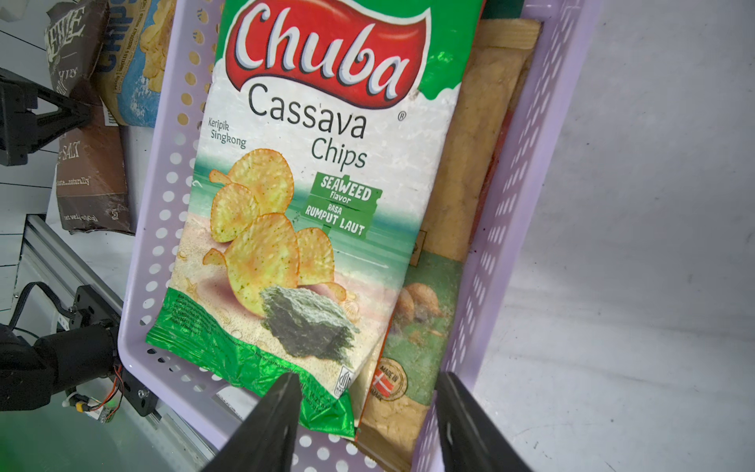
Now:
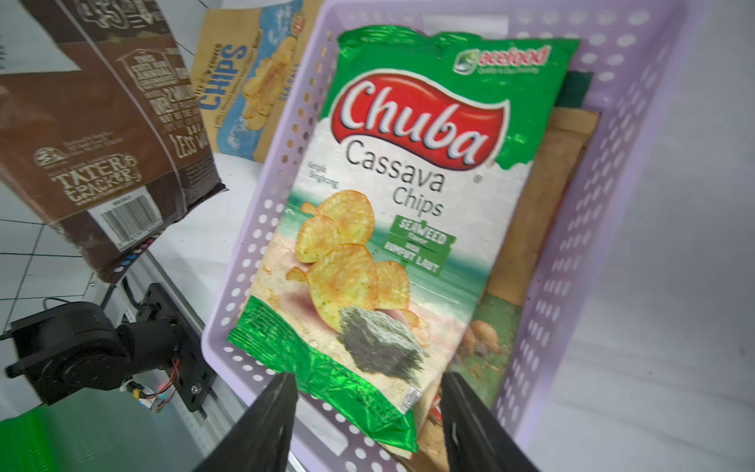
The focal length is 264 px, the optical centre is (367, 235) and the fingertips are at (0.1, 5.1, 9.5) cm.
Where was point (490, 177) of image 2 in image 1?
[415, 111]
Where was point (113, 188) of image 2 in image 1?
out of view
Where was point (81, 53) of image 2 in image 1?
out of view
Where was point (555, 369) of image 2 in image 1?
[492, 324]
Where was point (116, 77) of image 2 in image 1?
out of view
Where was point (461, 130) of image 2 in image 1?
[380, 56]
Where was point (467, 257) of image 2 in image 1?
[395, 212]
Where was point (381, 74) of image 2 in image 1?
out of view
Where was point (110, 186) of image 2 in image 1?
out of view
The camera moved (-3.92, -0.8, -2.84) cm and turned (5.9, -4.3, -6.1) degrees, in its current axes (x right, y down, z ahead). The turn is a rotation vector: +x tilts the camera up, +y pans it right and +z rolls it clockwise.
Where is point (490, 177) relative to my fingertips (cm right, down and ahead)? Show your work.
Same point in image 1: (415, 111)
Lens distortion: small
With the camera's turn undone = (415, 111) rotated by (-5.9, 4.3, 6.1) degrees = (445, 147)
Disparity in x = 445 - 490 = -45 px
Pixels from centre = 445 - 367 = 78 px
Depth = (focal length · move right - pixels from centre · move ahead) / disparity = (264 · (-3.92) - 78 · (-2.84)) / (-45) = (-1034.88 - (-221.52)) / (-45) = -813.36 / (-45) = 18.1 cm
Right of the camera ≈ 8.4 cm
Down from the camera ≈ -3.7 cm
Offset = (right, down, depth) - fingertips = (8.4, -3.7, 18.1) - (0.1, 5.1, 9.5) = (8.3, -8.8, 8.6) cm
If I closed now, would that point be between the fingertips? no
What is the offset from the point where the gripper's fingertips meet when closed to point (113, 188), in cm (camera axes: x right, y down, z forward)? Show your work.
Same point in image 1: out of view, so can't triangulate
Depth ≈ 18.7 cm
Right of the camera ≈ -18.1 cm
Down from the camera ≈ -3.2 cm
Offset = (right, down, depth) - fingertips = (-18.1, -3.2, 18.7) - (0.1, 5.1, 9.5) = (-18.2, -8.3, 9.2) cm
If I closed now, would that point be between the fingertips? no
